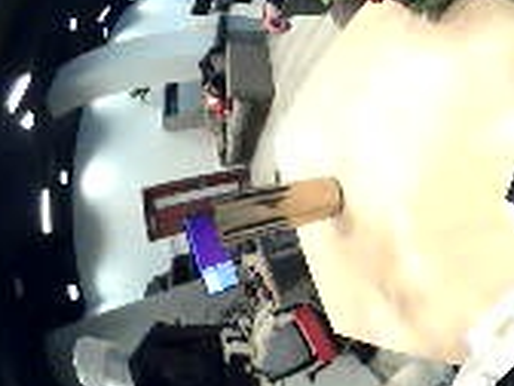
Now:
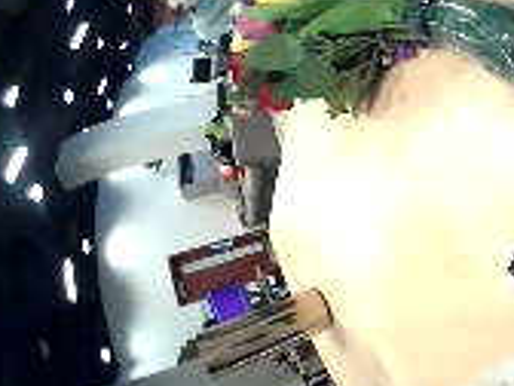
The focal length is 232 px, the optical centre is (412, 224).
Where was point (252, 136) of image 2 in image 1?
[247, 69]
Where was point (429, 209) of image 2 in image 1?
[475, 80]
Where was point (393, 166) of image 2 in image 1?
[451, 55]
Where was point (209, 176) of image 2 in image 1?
[193, 109]
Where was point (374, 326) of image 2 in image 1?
[398, 191]
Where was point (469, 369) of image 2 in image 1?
[486, 201]
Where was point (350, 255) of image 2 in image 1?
[388, 129]
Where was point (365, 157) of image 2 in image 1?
[426, 50]
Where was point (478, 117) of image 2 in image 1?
out of view
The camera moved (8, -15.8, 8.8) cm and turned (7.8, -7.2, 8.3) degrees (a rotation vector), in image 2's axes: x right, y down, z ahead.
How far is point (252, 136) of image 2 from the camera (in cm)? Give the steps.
In image 1: (247, 69)
Lens distortion: too large to triangulate
Depth ≈ 232.0 cm
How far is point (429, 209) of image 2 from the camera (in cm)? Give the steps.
In image 1: (475, 80)
Lens distortion: too large to triangulate
Depth ≈ 20.7 cm
